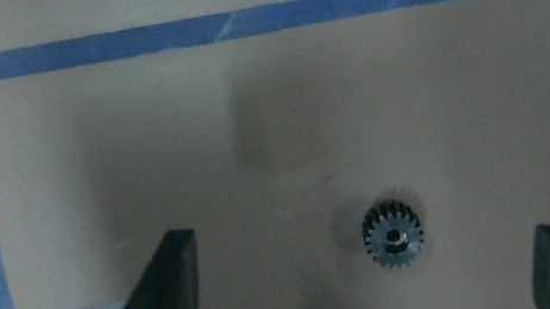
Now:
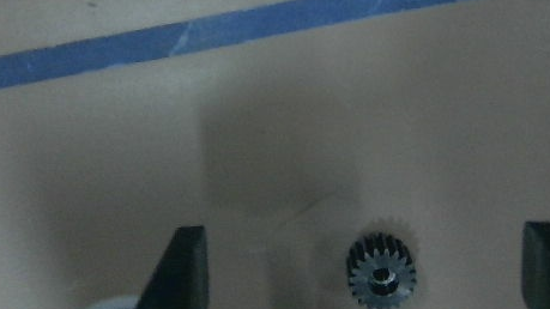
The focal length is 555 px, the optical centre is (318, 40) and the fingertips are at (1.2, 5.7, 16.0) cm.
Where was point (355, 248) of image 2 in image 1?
[370, 214]
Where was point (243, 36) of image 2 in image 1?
[279, 25]
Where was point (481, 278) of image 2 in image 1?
[480, 241]
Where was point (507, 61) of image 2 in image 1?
[506, 51]
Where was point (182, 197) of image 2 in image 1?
[220, 165]
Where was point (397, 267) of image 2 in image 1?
[407, 229]
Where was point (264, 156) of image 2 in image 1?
[292, 131]
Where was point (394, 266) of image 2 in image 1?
[405, 227]
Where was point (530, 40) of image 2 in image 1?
[526, 33]
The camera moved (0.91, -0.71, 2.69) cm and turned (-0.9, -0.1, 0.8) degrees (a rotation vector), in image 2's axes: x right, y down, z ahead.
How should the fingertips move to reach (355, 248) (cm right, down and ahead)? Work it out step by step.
Same point in image 1: (370, 214)
Lens distortion: small
Without the rotation = (370, 214) rotated by (0.9, 0.1, -0.8) degrees = (373, 204)
Shift in y = 204 - 248 = -44 px
Pixels from centre = 204 - 40 = 164 px
Depth = (focal length * move down - pixels from centre * move ahead) / shift = (555 * (-0.71) - 164 * 2.69) / (-44) = (-394.05 - 441.16) / (-44) = -835.21 / (-44) = 19.0 cm
Right of the camera = (x - centre x) * depth / focal length = (355 - 318) * 19.0 / 555 = 1.3 cm
Down from the camera = (y - centre y) * depth / focal length = (248 - 40) * 19.0 / 555 = 7.1 cm
From the fingertips = (right, down, depth) - fingertips = (1.3, 7.1, 19.0) - (1.2, 5.7, 16.0) = (0.1, 1.4, 3.0) cm
Between the fingers? no
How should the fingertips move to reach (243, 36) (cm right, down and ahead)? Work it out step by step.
Same point in image 1: (279, 25)
Lens distortion: small
Without the rotation = (279, 25) rotated by (0.9, 0.1, -0.8) degrees = (280, 17)
Shift in x = 280 - 243 = 37 px
Pixels from centre = 280 - 318 = -38 px
Depth = (focal length * move right - pixels from centre * move ahead) / shift = (555 * 0.91 - (-38) * 2.69) / 37 = (505.05 - (-102.22)) / 37 = 607.27 / 37 = 16.4 cm
Right of the camera = (x - centre x) * depth / focal length = (243 - 318) * 16.4 / 555 = -2.2 cm
Down from the camera = (y - centre y) * depth / focal length = (36 - 40) * 16.4 / 555 = -0.1 cm
From the fingertips = (right, down, depth) - fingertips = (-2.2, -0.1, 16.4) - (1.2, 5.7, 16.0) = (-3.4, -5.8, 0.4) cm
Between the fingers? no
